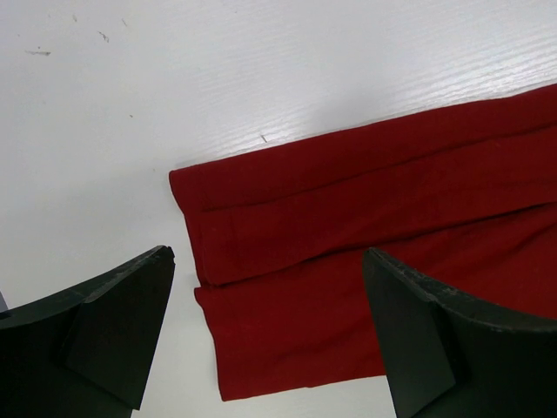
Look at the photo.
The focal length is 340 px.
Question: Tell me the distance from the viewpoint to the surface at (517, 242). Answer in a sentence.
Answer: Along the camera's viewing axis, the surface at (517, 242) is 0.249 meters out.

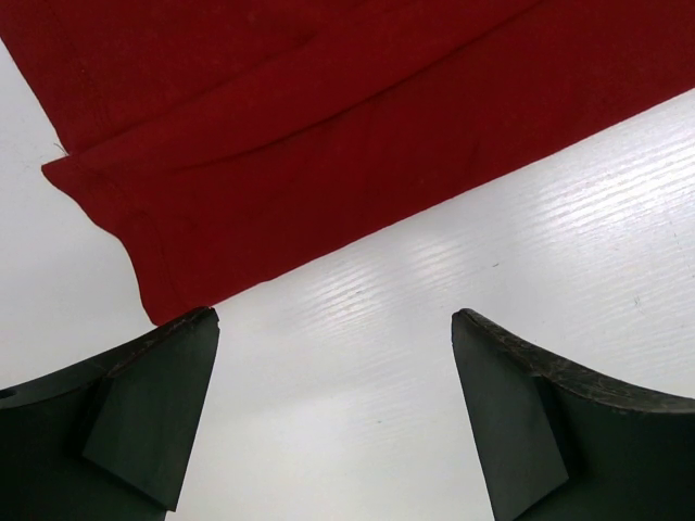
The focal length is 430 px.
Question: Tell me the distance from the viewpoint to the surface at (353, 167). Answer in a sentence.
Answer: Along the camera's viewing axis, the surface at (353, 167) is 0.221 meters out.

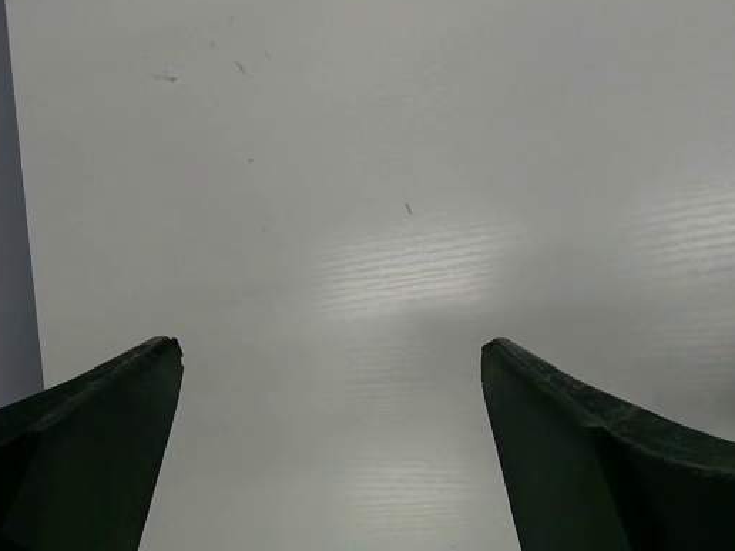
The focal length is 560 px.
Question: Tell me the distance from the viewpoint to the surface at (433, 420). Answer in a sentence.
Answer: Along the camera's viewing axis, the surface at (433, 420) is 0.327 meters out.

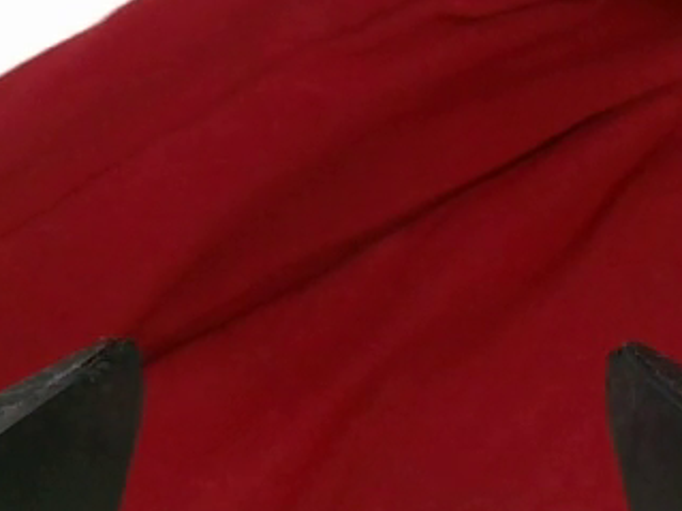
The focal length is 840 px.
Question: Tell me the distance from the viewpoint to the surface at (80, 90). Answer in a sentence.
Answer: Along the camera's viewing axis, the surface at (80, 90) is 0.231 meters out.

